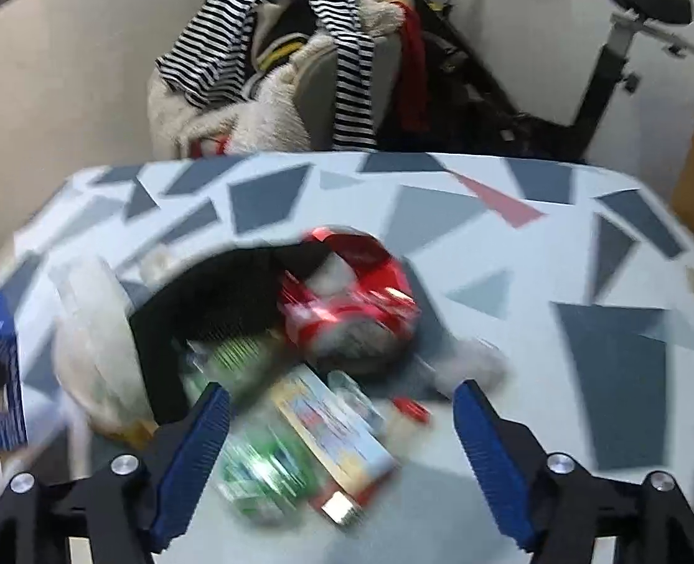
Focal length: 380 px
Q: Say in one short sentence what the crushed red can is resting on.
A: The crushed red can is on the table with the geometric pattern.
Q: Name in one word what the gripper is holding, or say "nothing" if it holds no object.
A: Nothing
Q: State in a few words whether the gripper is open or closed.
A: It is open.
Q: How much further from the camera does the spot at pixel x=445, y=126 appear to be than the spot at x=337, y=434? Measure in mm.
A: The spot at pixel x=445, y=126 is 764 mm farther back.
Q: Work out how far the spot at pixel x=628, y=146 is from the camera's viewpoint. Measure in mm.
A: I'd say 802 mm.
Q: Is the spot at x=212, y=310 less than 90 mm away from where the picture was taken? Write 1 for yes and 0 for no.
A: 0
